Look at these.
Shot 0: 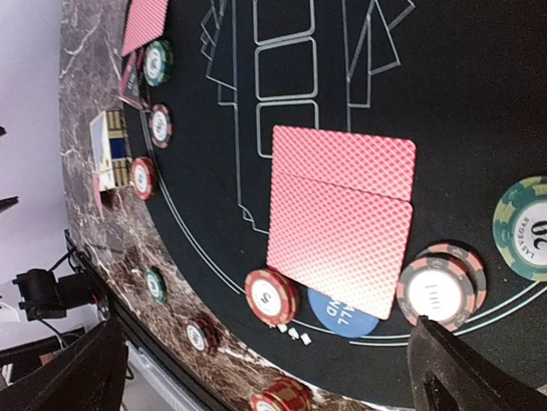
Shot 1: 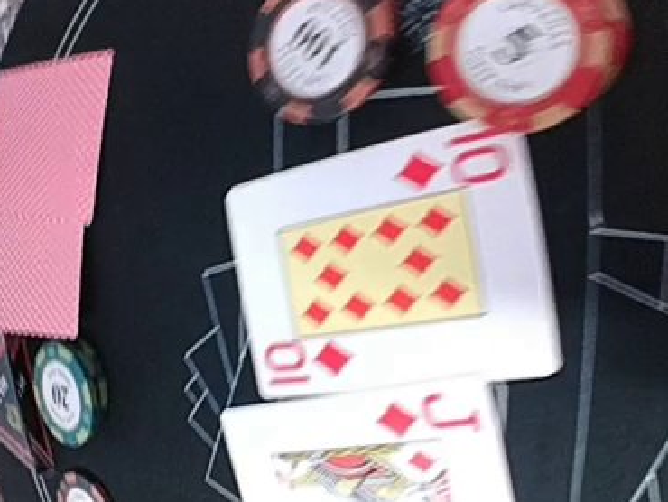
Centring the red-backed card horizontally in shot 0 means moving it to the left.
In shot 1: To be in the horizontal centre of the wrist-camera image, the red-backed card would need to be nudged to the right.
